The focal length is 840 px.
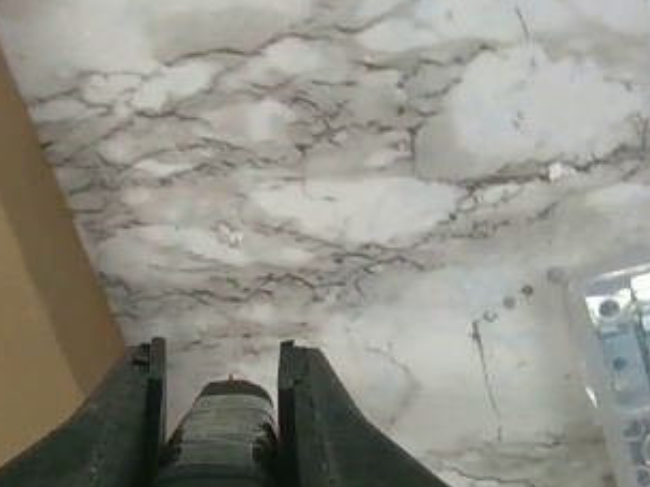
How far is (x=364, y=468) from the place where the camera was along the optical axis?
0.302ft

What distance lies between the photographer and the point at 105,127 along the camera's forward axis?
0.325 meters

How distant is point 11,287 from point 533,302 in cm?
18.2

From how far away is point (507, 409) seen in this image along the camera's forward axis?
1.013 ft

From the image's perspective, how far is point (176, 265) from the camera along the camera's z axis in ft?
1.052

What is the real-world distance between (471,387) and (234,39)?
15.9 centimetres

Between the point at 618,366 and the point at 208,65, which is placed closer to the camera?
the point at 618,366

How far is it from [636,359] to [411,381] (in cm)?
7.9

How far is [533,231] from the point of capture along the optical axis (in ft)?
1.019

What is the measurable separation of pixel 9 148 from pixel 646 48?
23.1 cm

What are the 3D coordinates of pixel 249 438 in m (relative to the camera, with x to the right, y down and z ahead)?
(-0.011, 0.027, 0.116)

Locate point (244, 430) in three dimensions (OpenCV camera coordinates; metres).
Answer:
(-0.012, 0.027, 0.119)

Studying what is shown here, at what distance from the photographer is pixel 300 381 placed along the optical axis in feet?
0.409

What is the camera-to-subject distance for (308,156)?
318 millimetres

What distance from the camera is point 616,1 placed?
0.312 meters

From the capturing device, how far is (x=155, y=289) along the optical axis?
0.321 metres

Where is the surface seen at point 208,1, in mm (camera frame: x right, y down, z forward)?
(-45, -94, 324)

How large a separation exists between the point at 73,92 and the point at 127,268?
0.073m

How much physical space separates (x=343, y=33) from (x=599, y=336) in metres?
0.145
